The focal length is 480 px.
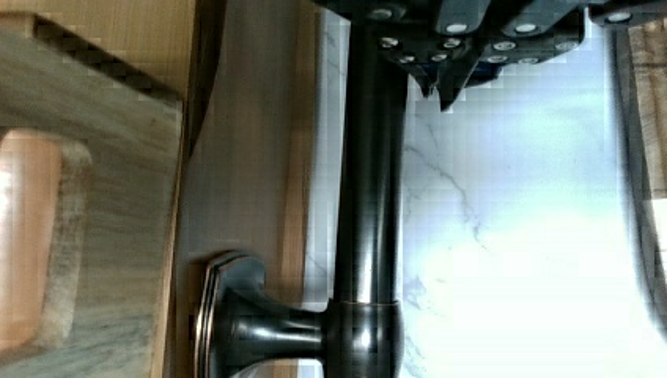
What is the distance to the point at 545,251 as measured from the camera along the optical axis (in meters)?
0.21

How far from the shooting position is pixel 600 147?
20.8 cm

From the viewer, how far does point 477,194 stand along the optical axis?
0.22 meters

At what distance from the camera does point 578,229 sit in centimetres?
20.7

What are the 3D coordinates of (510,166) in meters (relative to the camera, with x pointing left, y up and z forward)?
(-0.075, 0.008, 0.215)

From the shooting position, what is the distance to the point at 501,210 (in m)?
0.21

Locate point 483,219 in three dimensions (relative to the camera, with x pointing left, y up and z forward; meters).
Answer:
(-0.063, -0.016, 0.215)

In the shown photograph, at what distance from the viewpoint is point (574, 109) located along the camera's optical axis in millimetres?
211

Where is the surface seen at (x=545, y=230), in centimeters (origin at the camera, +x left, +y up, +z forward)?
(-8.8, -2.0, 21.0)

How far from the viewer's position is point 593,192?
20.7 centimetres

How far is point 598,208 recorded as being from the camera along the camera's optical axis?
8.11 inches

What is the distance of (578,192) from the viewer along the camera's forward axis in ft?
0.68
